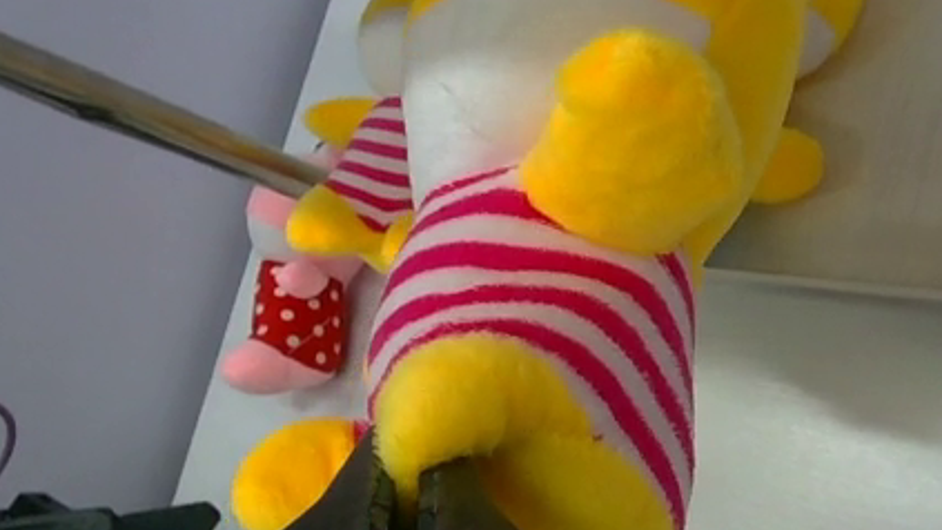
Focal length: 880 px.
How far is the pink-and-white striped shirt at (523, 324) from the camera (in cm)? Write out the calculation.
Actual size ≈ 5.9 cm
Endpoints: (390, 272), (690, 391)
Size in pixels = √((690 - 390)² + (391 - 272)²) = 323 px
Distance = focal length · actual size / size in pixels = 880 · 5.9 / 323 = 16.1 cm
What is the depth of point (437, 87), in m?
0.178
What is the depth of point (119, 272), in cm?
79.0
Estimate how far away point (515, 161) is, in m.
0.167
